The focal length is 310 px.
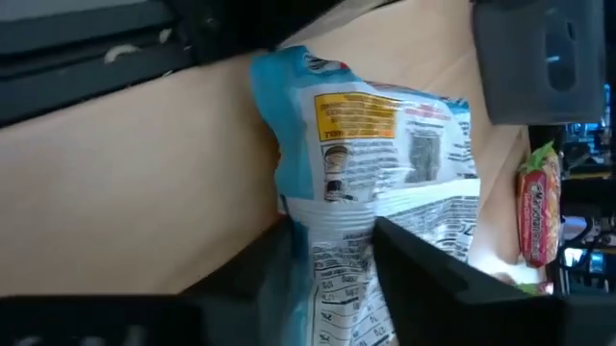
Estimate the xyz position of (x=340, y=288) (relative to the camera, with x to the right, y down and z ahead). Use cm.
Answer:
(1.1, 3.4, 9.5)

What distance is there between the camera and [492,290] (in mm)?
58

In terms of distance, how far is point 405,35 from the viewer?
0.193m

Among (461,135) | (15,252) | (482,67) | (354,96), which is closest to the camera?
(15,252)

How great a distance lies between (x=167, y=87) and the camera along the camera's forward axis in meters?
0.089

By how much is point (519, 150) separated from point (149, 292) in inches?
18.91

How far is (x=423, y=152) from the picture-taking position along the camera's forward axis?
119mm

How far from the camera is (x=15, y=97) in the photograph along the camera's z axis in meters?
0.065

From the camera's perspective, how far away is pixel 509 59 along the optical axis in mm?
278

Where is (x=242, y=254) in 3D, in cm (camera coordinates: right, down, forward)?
(-1.5, 1.9, 7.5)

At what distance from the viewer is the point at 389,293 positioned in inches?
3.45

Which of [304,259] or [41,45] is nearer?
[41,45]

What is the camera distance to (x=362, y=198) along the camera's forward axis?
94 mm

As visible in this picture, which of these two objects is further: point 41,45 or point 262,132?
point 262,132

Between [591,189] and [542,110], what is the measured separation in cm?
29.3

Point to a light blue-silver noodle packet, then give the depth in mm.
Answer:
(385,144), 103 mm

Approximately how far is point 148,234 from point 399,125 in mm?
86
